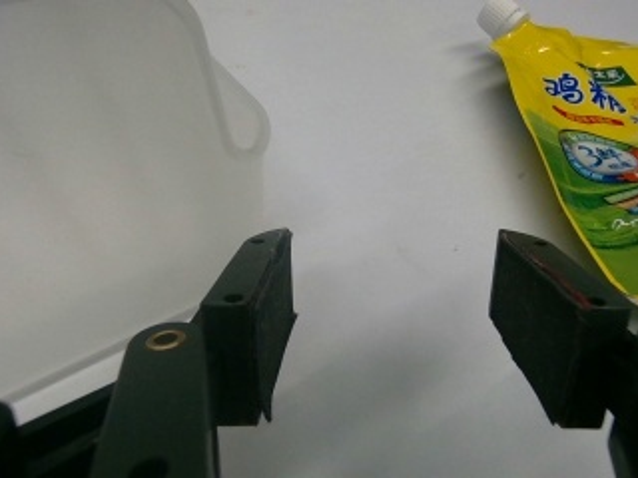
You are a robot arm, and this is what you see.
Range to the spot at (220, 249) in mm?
229 millimetres
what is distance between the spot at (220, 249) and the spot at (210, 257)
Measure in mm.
7 millimetres
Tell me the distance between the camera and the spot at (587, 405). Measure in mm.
74 millimetres
